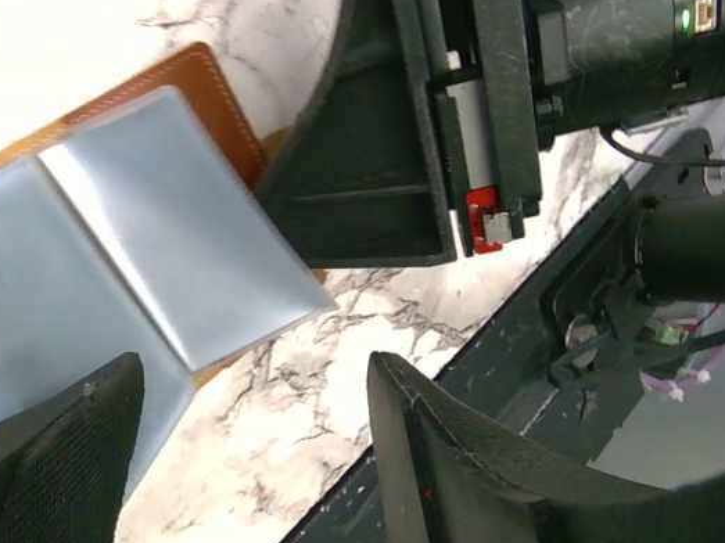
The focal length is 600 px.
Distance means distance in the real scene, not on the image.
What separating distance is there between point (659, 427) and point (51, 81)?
1.358 feet

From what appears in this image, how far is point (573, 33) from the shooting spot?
153 mm

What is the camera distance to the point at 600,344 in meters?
0.36

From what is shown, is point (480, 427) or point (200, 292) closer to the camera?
point (480, 427)

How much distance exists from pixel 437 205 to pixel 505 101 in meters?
0.03

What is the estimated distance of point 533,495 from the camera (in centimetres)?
6.4

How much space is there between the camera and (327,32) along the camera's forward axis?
24.9 centimetres

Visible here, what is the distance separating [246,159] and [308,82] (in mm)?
47

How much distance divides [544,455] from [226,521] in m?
0.17

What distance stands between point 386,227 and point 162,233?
6.9 cm

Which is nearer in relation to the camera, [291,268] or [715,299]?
[291,268]

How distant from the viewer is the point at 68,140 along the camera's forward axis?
6.67 inches

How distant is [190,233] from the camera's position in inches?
7.10

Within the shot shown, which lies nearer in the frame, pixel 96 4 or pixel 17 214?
pixel 17 214

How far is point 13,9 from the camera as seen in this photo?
6.85 inches

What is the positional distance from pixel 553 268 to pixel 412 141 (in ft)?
0.66

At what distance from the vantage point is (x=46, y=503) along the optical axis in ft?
0.27

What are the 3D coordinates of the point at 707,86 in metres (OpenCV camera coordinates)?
(0.086, -0.047, 0.165)

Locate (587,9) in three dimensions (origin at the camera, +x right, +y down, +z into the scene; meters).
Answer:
(0.052, -0.062, 0.151)

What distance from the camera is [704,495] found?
4.2cm

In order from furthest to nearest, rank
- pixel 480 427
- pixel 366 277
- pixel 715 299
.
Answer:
pixel 715 299
pixel 366 277
pixel 480 427

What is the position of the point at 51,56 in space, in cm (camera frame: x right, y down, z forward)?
(-9.9, -6.9, 18.1)

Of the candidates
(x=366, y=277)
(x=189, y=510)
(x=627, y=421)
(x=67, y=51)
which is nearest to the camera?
(x=67, y=51)
